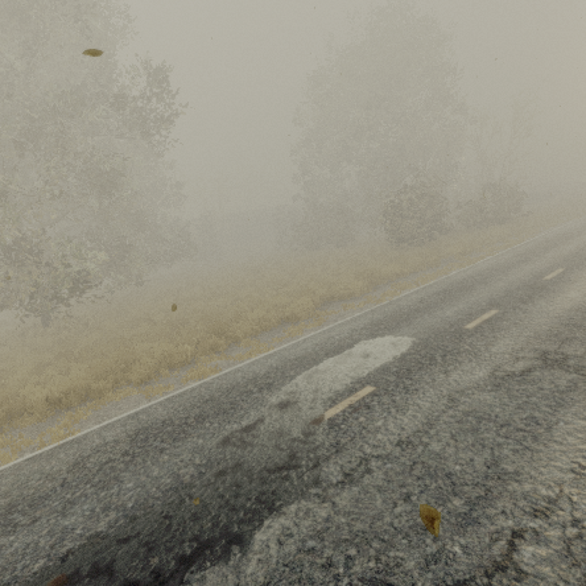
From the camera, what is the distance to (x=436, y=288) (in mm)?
14550

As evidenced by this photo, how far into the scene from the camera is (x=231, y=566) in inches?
157

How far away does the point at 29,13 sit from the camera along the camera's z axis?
12.8 metres

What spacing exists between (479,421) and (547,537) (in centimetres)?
196

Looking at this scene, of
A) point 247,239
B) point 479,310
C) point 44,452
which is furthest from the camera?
point 247,239

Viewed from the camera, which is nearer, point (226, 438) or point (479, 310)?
point (226, 438)

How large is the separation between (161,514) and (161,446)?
5.46 ft

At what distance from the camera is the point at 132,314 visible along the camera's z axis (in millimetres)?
18549

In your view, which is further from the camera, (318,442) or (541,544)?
(318,442)

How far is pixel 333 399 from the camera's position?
7.13 m

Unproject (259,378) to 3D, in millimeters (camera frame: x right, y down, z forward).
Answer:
(-730, 1720, 8704)

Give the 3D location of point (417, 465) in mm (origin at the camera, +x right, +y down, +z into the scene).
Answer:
(1397, 1966, 5171)

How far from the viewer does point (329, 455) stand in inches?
218

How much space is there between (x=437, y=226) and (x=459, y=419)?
23853mm

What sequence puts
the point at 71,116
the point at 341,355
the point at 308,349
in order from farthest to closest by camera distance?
the point at 71,116 → the point at 308,349 → the point at 341,355

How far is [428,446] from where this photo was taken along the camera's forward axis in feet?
18.1

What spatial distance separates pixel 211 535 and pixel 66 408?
648 centimetres

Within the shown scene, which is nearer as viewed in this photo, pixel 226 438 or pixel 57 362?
pixel 226 438

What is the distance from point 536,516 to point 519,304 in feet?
25.0

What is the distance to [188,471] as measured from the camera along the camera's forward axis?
5.57 meters

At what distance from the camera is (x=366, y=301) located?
14.9 meters

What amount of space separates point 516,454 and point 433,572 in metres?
2.03
